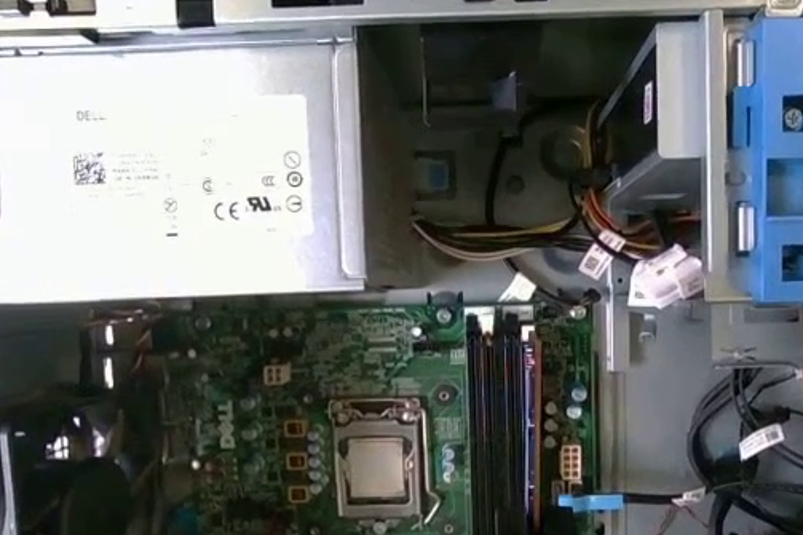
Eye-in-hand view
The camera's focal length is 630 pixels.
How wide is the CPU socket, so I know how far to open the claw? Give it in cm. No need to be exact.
about 5 cm

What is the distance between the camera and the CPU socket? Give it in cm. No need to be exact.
about 34 cm

